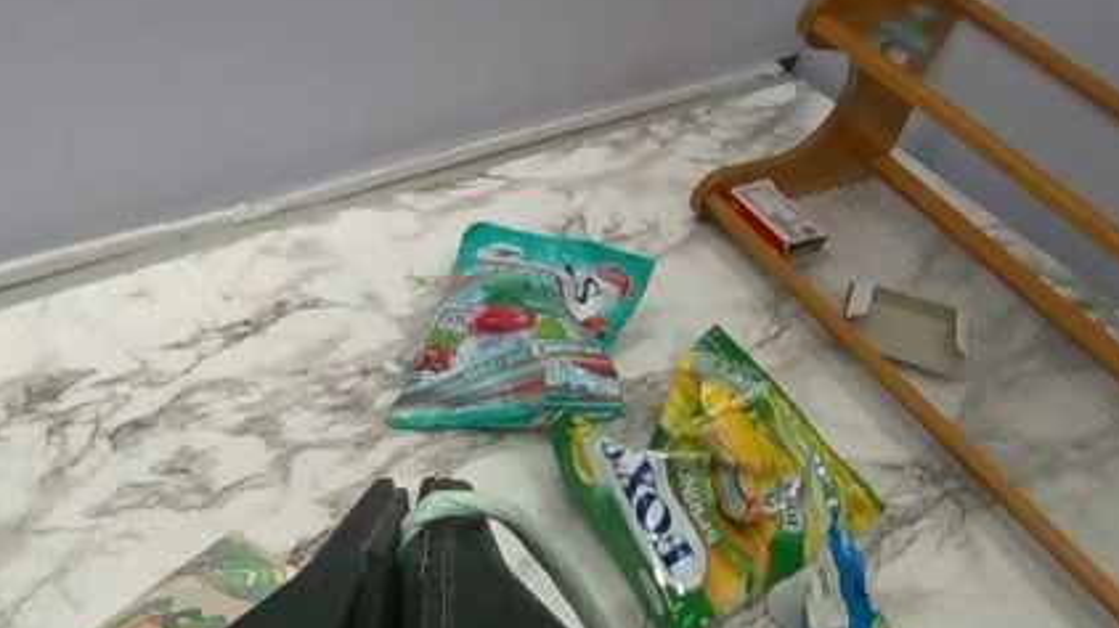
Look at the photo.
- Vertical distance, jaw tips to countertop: 32.7 centimetres
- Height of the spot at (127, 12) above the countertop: 14.6 centimetres
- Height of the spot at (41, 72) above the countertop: 12.0 centimetres
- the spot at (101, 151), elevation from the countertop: 6.1 centimetres
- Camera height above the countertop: 44.8 centimetres
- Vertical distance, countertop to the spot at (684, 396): 4.3 centimetres
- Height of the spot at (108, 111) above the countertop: 8.6 centimetres
